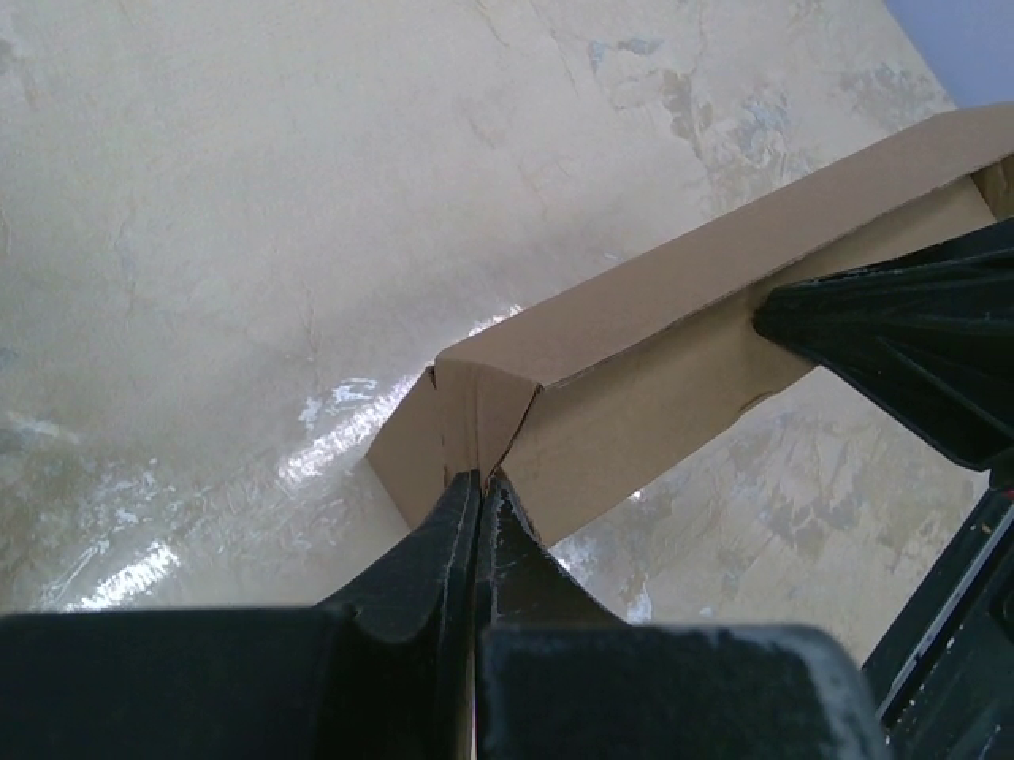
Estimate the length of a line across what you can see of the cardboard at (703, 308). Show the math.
Physical span ≈ 6.0 cm
Edge pixels: (671, 242), (750, 406)
Apparent span = √((750 − 671)² + (406 − 242)²) = 182 px
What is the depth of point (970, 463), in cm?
18.7
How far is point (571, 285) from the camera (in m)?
0.399
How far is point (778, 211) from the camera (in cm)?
20.7
